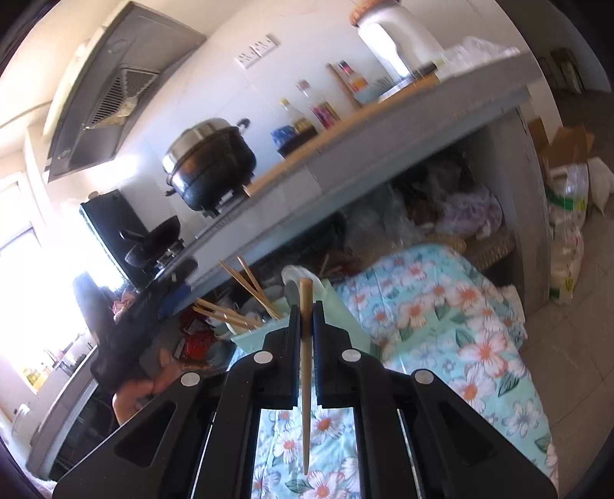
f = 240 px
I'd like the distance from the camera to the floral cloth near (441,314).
approximately 0.304 meters
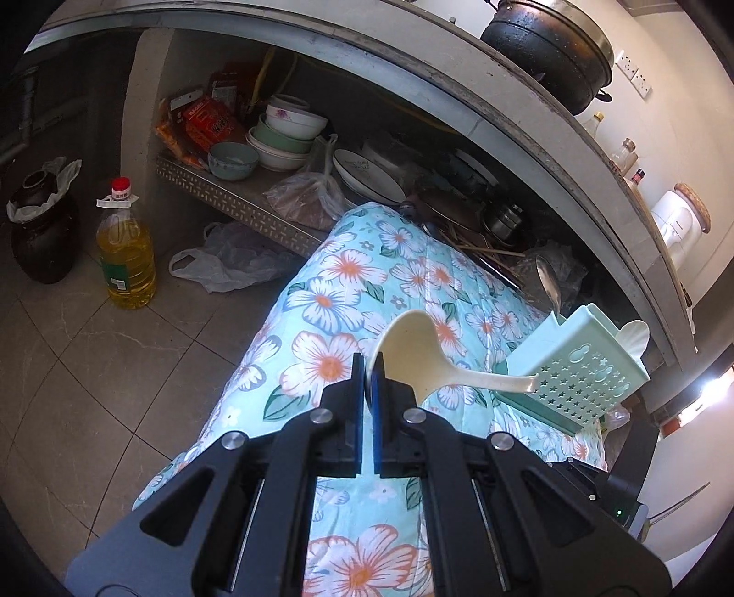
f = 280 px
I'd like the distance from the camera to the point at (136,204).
approximately 0.466 meters
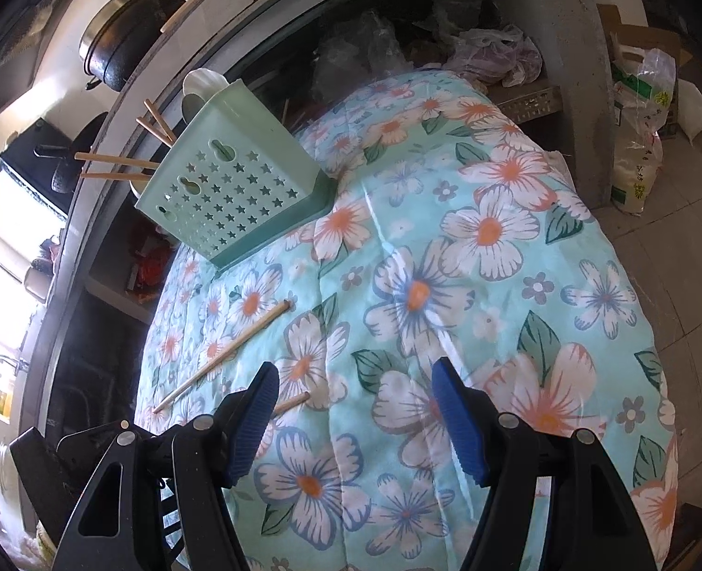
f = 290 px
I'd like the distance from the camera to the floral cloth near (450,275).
approximately 0.160 meters
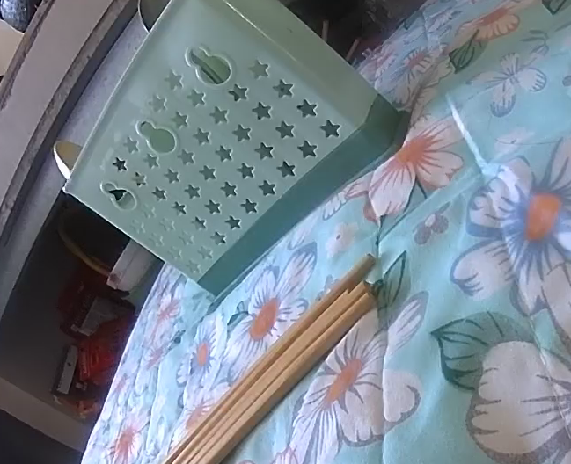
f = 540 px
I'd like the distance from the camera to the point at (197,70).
approximately 0.284 meters
